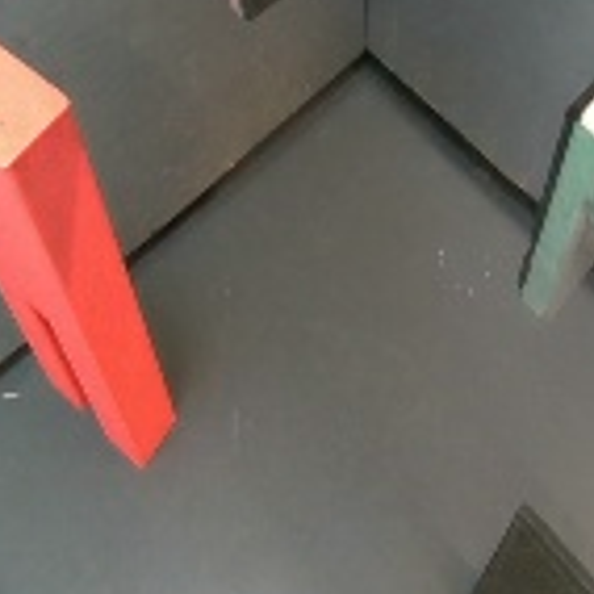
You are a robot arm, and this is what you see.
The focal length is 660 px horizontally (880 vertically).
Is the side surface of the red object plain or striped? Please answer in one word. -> Plain
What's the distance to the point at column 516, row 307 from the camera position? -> Approximately 326 millimetres
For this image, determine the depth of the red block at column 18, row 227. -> Approximately 204 millimetres
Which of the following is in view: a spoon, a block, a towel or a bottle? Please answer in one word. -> Block
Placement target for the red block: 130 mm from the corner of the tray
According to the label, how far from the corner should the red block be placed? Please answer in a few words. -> 130 mm
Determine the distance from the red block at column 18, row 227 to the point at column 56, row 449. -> Approximately 129 millimetres
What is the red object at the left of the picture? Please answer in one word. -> Block
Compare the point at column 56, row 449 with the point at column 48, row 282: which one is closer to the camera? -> The point at column 48, row 282
